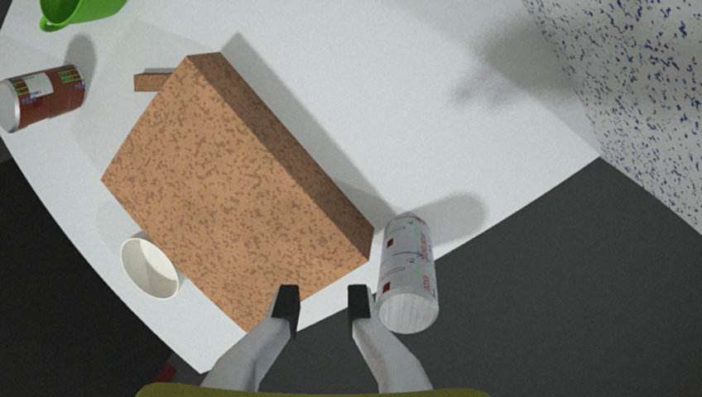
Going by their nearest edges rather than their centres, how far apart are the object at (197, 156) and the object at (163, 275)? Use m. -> roughly 0.025m
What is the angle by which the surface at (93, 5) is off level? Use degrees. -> roughly 88°
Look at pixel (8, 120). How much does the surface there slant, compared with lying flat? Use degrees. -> roughly 0°
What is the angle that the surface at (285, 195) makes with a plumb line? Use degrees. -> roughly 90°
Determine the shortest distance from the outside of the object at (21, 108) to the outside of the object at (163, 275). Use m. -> roughly 0.193m
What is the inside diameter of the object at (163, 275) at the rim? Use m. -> roughly 0.097m
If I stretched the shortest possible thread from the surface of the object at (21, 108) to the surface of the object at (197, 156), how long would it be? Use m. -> roughly 0.117m
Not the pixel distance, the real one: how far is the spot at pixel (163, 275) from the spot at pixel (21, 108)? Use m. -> roughly 0.311m
